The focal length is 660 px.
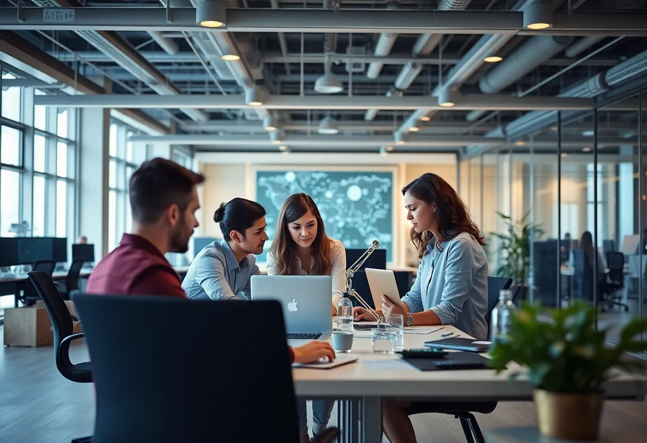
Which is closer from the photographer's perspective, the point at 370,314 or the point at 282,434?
the point at 282,434

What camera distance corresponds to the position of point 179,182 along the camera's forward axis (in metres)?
1.81

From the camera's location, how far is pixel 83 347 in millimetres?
7098

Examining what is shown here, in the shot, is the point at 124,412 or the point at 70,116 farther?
the point at 70,116

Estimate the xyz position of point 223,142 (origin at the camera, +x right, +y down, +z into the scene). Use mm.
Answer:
(-1850, -1466, 12227)

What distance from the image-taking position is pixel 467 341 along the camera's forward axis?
2.42 meters

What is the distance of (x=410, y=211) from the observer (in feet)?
10.9

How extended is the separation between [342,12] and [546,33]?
65.8 inches

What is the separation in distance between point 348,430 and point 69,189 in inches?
364

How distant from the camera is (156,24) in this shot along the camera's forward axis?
5.26m

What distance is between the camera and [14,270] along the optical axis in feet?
29.0

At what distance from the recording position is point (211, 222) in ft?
55.5

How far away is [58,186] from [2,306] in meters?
2.21

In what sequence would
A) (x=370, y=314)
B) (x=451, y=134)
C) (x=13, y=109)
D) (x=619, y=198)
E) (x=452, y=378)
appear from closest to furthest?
(x=452, y=378) → (x=370, y=314) → (x=619, y=198) → (x=13, y=109) → (x=451, y=134)

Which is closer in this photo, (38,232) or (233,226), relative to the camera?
(233,226)

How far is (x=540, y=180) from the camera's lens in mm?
10328

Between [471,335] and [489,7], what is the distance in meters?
5.02

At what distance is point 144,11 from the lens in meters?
5.31

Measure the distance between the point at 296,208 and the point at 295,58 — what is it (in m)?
5.52

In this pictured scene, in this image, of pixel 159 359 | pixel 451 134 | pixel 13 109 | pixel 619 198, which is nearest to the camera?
pixel 159 359

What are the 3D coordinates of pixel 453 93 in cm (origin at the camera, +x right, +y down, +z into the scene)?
(153, -151, 779)

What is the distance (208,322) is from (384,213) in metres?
15.3

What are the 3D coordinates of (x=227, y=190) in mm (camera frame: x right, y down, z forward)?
(-2425, -790, 16734)
